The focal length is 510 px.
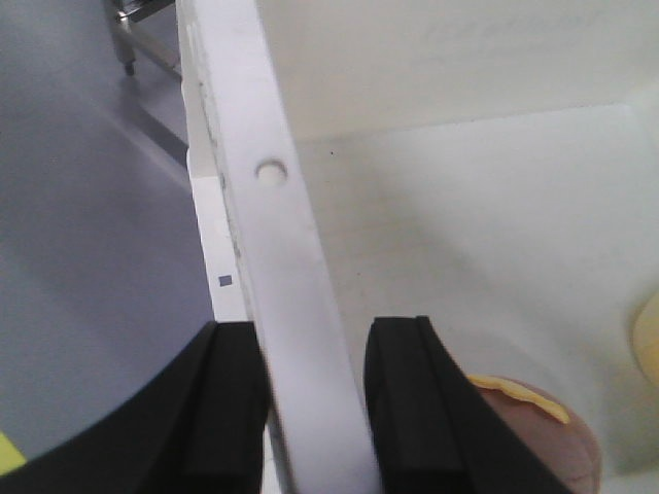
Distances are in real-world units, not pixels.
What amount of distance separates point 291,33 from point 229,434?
0.714 ft

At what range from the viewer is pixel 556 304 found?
0.35 m

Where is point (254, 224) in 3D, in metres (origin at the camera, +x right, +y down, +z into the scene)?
(-0.014, 0.000, 0.113)

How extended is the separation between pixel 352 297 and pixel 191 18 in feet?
0.78

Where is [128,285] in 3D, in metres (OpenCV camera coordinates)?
(-0.445, 0.144, 1.198)

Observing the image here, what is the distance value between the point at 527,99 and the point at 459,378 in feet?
1.12

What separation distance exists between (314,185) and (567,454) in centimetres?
21.7

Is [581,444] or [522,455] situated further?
[581,444]

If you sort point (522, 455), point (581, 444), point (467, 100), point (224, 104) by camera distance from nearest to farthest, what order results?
point (522, 455)
point (224, 104)
point (581, 444)
point (467, 100)

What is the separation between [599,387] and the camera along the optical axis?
13.35 inches

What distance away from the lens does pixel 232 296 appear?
30.5cm

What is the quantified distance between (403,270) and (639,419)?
18.3 cm

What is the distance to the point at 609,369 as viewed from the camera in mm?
345

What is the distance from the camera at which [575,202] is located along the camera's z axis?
383 mm

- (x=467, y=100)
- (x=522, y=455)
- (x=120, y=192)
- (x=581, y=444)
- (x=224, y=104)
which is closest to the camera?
(x=522, y=455)

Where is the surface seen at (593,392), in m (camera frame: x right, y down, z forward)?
(0.182, 0.111, 0.338)

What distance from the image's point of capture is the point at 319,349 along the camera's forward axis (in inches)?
4.04

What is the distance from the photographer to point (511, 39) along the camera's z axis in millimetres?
306

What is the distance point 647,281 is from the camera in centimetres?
37.5

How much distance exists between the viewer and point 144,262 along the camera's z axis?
119.5cm

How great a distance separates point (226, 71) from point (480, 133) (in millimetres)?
307

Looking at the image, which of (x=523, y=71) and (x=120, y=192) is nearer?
(x=523, y=71)

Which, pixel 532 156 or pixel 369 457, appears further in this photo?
pixel 532 156
